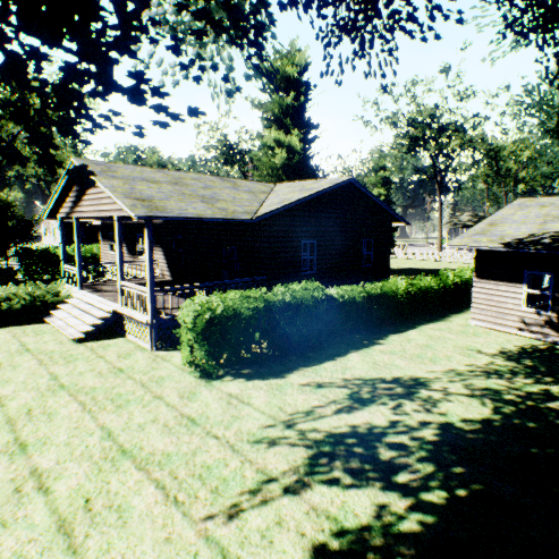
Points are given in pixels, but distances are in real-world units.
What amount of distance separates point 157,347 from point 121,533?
7.72 meters

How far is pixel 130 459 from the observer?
694 cm

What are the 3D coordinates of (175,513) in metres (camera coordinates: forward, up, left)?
(5.64, -3.45, 1.52)

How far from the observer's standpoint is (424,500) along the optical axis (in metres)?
5.60

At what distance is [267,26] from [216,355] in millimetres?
8346

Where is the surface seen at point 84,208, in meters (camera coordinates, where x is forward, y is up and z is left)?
(16.36, 3.09, 8.29)

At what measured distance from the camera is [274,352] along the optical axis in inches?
464

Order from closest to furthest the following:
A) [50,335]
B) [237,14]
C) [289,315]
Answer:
[237,14] → [289,315] → [50,335]

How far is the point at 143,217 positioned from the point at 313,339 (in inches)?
264

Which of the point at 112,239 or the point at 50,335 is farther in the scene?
the point at 112,239

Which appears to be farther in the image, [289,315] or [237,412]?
[289,315]

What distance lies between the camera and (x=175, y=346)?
43.3 ft

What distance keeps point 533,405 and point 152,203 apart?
492 inches

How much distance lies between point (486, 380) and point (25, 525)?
10.4m

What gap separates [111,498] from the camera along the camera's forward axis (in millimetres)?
6008

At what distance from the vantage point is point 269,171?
31.7m

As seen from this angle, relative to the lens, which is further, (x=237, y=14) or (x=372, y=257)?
(x=372, y=257)

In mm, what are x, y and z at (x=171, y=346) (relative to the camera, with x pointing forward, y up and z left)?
(13127, -2313, 3693)

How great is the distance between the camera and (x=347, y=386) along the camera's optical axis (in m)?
9.72

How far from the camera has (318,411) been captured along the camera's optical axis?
8.45 metres

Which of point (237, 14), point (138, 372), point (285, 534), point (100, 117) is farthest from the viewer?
point (138, 372)

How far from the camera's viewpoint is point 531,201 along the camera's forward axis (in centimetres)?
1698

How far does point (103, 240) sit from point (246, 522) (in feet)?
93.3
